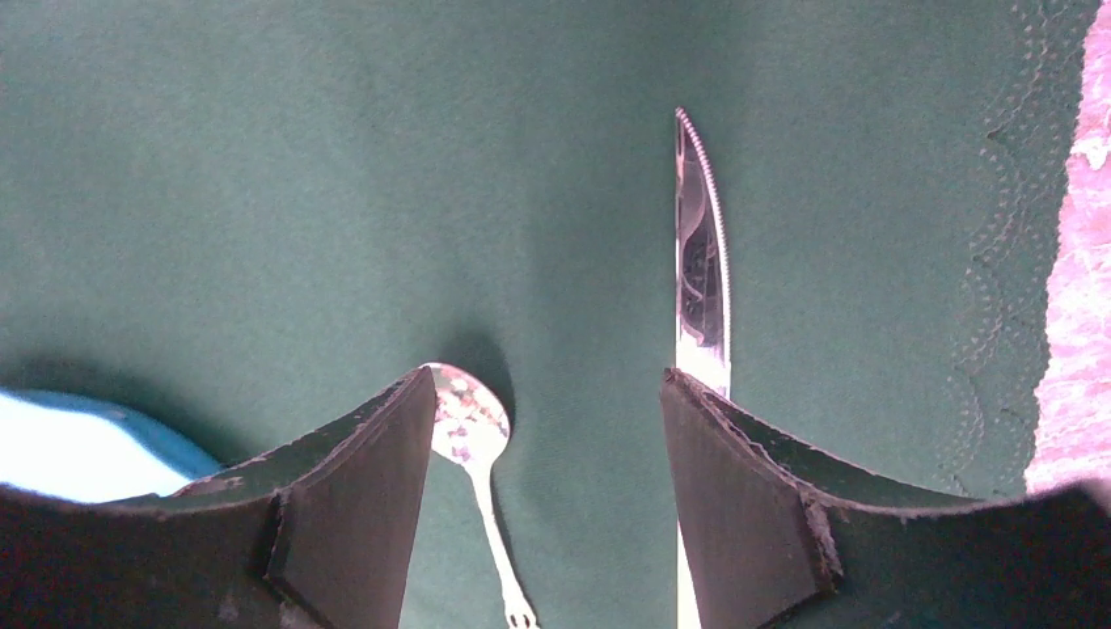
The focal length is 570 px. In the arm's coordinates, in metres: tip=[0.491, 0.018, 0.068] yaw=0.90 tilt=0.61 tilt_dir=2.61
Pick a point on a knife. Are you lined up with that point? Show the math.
Knife: pixel (700, 228)
Where the gripper would land if lowered straight down: (563, 323)
Gap right in the picture ≈ 0.044 m
Gap up in the picture ≈ 0.034 m
Picture right, in the arm's axes = (cos(yaw), sin(yaw)) = (cos(0.90), sin(0.90)) = (0.622, 0.783)
Picture up, in the arm's axes = (-sin(yaw), cos(yaw)) = (-0.783, 0.622)
Move = gap right × picture right + gap up × picture up = 0.044 × (0.622, 0.783) + 0.034 × (-0.783, 0.622) = (0.001, 0.056) m
New position = tip + move = (0.491, 0.018) + (0.001, 0.056) = (0.492, 0.074) m
Distance to move = √(0.001² + 0.056²) = 0.056 m
Lined up (within 0.02 m)? 0.056 ≥ 0.02, so no
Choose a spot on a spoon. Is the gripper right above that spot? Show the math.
Spoon: pixel (472, 422)
Where the gripper would land if lowered straight down: (563, 323)
Gap right in the picture ≈ -0.031 m
Gap up in the picture ≈ -0.033 m
Picture right, in the arm's axes = (cos(yaw), sin(yaw)) = (cos(0.90), sin(0.90)) = (0.622, 0.783)
Picture up, in the arm's axes = (-sin(yaw), cos(yaw)) = (-0.783, 0.622)
Move = gap right × picture right + gap up × picture up = -0.031 × (0.622, 0.783) + (-0.033) × (-0.783, 0.622) = (0.007, -0.045) m
New position = tip + move = (0.491, 0.018) + (0.007, -0.045) = (0.498, -0.027) m
Distance to move = √(0.007² + (-0.045)²) = 0.046 m
Lined up (within 0.02 m)? 0.046 ≥ 0.02, so no
